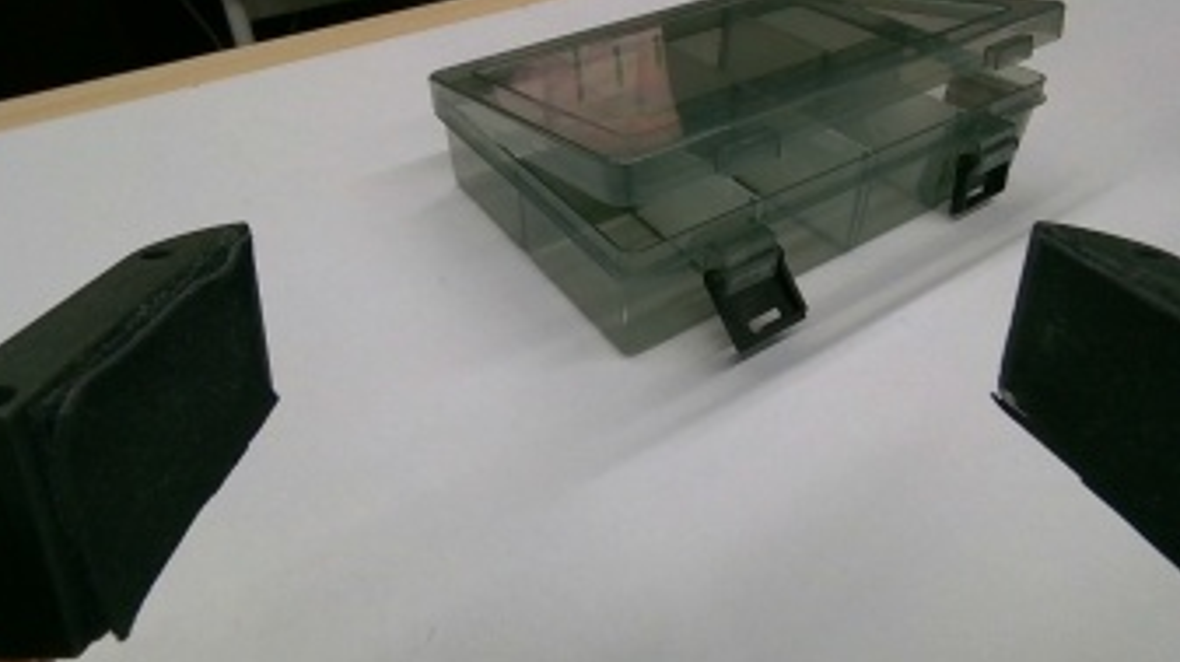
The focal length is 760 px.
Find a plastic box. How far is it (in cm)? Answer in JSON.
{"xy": [691, 145], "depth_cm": 20.1}
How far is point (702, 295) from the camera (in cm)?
23.3
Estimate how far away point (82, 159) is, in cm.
34.5
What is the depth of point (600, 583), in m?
0.175
